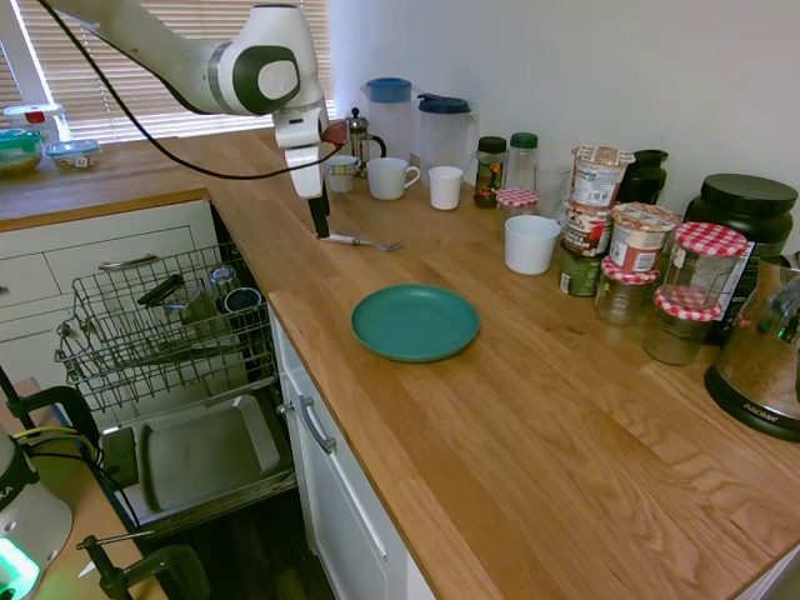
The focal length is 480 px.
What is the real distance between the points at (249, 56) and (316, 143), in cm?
14.3
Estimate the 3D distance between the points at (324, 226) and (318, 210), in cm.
3.5
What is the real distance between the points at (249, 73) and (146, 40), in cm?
13.3
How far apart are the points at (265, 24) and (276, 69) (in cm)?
6.4
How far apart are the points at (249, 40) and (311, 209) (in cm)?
26.0
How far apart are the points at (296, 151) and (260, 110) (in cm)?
8.1
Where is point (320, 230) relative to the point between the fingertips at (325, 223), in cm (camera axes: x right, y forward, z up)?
-0.1, -4.7, -2.0
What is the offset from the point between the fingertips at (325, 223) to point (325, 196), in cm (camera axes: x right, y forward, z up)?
-0.2, 1.2, 5.1
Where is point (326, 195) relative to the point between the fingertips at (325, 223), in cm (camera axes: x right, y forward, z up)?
0.1, 1.1, 5.3
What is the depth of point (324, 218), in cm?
81.4
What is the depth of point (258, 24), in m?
0.638
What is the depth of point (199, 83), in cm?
64.6
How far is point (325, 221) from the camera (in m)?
0.820
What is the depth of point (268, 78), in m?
0.631
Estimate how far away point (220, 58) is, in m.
0.618
